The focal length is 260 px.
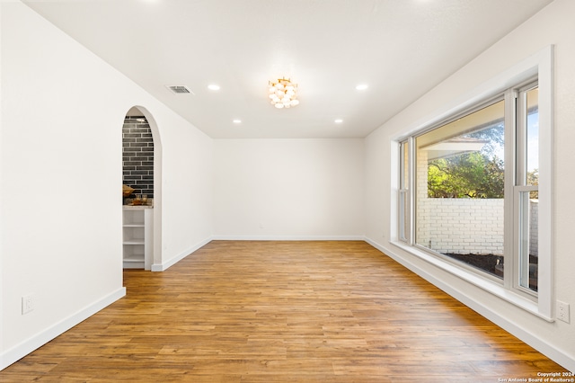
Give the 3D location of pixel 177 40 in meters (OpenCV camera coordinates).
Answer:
(-0.99, -1.37, 2.31)

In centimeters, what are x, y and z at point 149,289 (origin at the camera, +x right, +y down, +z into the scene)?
(-174, 124, 323)

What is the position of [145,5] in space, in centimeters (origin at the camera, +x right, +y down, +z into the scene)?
(-105, -137, 189)

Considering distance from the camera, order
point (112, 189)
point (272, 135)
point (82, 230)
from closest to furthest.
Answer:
point (82, 230) < point (112, 189) < point (272, 135)

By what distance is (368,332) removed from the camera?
2.22 meters

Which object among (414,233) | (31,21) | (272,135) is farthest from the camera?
(272,135)

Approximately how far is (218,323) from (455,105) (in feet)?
11.3

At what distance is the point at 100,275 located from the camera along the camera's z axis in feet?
8.79

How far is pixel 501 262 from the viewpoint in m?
2.59

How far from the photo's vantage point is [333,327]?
2.29m

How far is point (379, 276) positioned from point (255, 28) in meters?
3.45

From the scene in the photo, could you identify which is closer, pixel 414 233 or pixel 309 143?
pixel 414 233

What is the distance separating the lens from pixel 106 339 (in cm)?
212

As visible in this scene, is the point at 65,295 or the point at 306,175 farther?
the point at 306,175

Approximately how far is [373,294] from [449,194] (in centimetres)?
179

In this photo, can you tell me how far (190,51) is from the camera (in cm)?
251

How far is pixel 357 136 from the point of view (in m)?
6.45

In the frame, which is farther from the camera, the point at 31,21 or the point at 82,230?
the point at 82,230

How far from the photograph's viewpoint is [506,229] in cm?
244

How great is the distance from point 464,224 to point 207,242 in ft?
17.1

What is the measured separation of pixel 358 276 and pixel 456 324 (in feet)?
4.88

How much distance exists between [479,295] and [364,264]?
190cm

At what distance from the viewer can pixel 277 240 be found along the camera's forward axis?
261 inches
